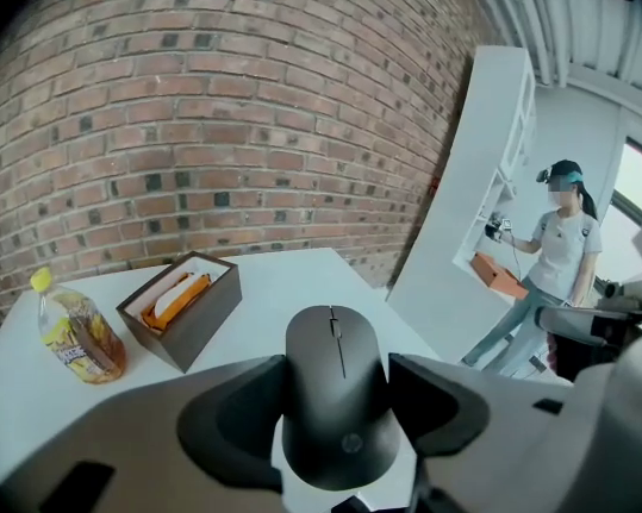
Operator: Estimate depth: the white table at (279, 277).
Robot: 485 millimetres
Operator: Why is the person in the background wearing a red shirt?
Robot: The person's shirt is actually white, not red.
Operator: At what distance from the camera does the surface at (453, 246) appear?
Robot: 765 millimetres
Operator: Judging from the image, how far is the surface at (300, 229) from the surface at (438, 289)?
Robot: 794 millimetres
Operator: what's the real distance the surface at (311, 429) to the dark grey computer mouse at (336, 394)
Robot: 20 millimetres
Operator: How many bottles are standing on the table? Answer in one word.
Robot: One
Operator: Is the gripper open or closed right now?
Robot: The gripper is closed around a computer mouse.
